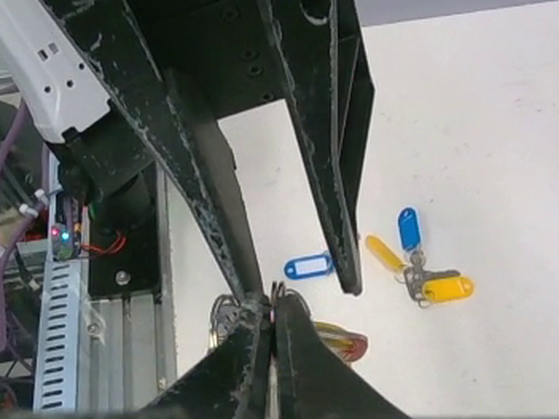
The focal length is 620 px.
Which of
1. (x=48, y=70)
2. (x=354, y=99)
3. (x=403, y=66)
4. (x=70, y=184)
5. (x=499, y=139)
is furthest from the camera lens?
(x=403, y=66)

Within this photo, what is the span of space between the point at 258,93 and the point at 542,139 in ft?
1.826

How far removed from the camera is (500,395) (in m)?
0.512

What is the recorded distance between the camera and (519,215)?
0.620m

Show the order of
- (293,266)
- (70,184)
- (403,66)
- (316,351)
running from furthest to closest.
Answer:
(403,66), (293,266), (70,184), (316,351)

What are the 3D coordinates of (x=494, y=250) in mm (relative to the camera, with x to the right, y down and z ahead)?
(208, 40, 597)

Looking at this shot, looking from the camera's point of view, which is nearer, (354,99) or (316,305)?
(354,99)

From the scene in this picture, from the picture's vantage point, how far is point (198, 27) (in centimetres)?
18.2

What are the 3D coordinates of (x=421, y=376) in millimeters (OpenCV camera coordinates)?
(122, 144, 526)

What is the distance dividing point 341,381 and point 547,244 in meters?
0.566

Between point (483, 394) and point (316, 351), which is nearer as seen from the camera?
point (316, 351)

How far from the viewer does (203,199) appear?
169 mm

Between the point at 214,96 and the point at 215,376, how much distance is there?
0.131 metres

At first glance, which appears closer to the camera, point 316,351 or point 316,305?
point 316,351

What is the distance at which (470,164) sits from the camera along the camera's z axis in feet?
2.176

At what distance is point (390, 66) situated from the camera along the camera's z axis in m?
0.762

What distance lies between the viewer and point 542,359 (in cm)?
52.9

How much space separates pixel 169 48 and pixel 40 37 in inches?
13.80

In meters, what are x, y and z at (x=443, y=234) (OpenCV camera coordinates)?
(0.162, 0.026, 0.612)

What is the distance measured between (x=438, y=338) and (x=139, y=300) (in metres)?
0.280

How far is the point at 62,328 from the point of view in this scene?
1.890 ft

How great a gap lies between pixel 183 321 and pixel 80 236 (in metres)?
0.154

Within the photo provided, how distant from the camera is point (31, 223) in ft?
2.156
